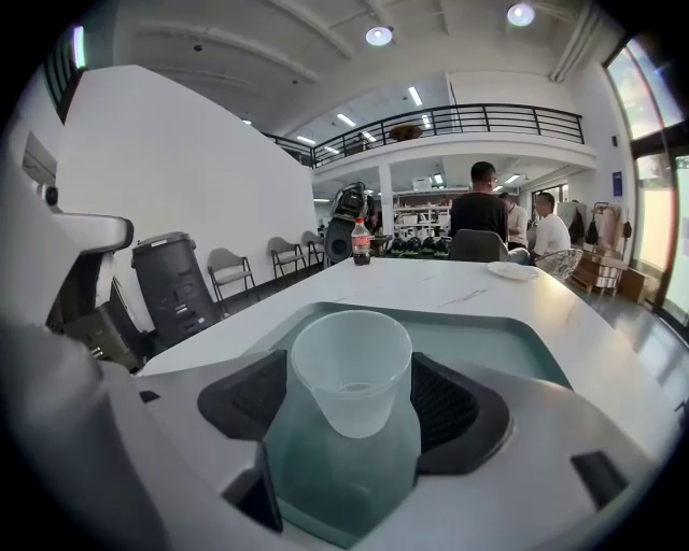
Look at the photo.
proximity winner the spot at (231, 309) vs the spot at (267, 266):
The spot at (231, 309)
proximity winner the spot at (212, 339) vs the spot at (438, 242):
The spot at (212, 339)
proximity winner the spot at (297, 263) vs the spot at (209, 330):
The spot at (209, 330)
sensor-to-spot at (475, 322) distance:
19 cm
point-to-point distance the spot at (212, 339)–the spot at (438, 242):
367 cm
